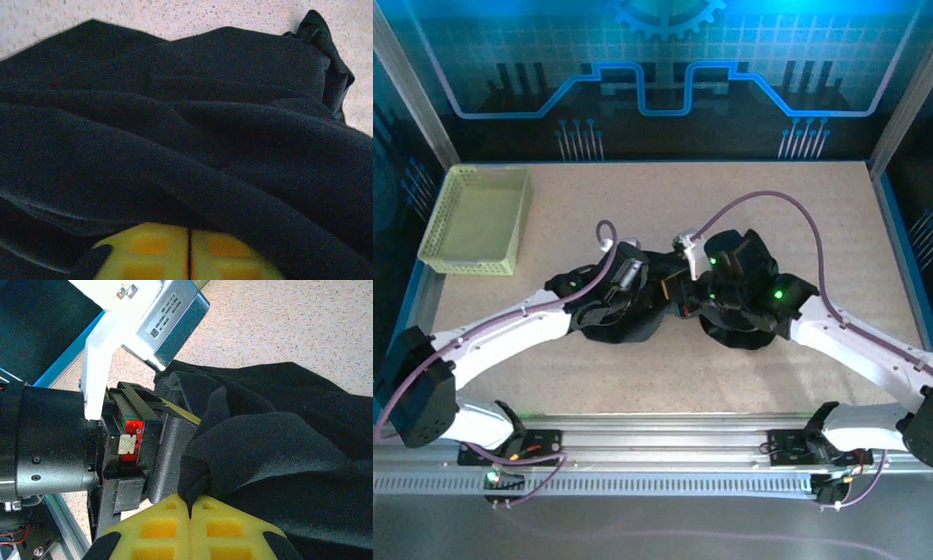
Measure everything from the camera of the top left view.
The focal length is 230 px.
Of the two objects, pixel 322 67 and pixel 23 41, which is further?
pixel 322 67

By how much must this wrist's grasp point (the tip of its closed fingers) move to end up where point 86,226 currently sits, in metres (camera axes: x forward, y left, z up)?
(0.023, 0.053, -0.011)

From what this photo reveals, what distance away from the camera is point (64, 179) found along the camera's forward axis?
0.088 meters

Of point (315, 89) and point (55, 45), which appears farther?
point (315, 89)

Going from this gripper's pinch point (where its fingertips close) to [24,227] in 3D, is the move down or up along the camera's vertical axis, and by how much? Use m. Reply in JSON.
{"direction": "down", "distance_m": 0.018}

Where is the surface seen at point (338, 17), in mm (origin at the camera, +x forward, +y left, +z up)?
(377, -255, 205)

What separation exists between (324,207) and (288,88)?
22.2 centimetres

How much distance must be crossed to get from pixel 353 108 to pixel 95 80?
14.76 inches

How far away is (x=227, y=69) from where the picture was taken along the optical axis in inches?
9.58

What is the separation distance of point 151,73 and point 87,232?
0.138m

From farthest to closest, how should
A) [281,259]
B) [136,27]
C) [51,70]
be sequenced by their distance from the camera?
1. [136,27]
2. [51,70]
3. [281,259]

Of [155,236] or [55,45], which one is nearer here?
[155,236]

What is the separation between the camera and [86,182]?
8.4cm

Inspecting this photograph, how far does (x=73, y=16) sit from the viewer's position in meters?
0.225

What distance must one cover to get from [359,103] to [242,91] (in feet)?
0.897

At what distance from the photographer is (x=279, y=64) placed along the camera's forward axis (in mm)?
268

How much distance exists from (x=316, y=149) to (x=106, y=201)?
76 mm

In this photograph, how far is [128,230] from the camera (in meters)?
0.072

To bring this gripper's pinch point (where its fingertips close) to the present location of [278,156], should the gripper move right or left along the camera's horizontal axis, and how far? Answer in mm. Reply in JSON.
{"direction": "right", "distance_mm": 34}

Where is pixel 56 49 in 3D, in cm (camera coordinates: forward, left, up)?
(18.5, 10.7, 7.4)

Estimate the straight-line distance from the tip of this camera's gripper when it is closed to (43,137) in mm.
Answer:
73

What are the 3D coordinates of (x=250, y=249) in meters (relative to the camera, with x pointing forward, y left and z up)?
(0.061, -0.017, -0.030)

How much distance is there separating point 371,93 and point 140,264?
0.465 meters

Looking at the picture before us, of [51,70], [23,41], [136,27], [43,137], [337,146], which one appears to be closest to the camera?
[337,146]

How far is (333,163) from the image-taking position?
0.247 ft

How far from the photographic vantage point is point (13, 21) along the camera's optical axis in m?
0.206

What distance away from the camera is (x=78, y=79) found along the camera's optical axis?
0.177 m
